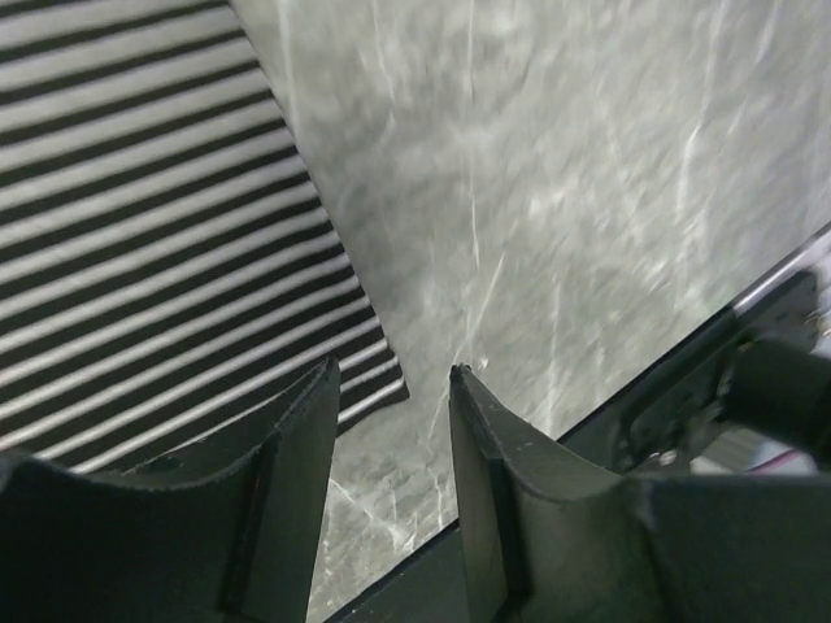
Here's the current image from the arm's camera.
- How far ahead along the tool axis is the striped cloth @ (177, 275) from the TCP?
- 4 centimetres
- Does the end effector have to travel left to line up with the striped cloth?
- yep
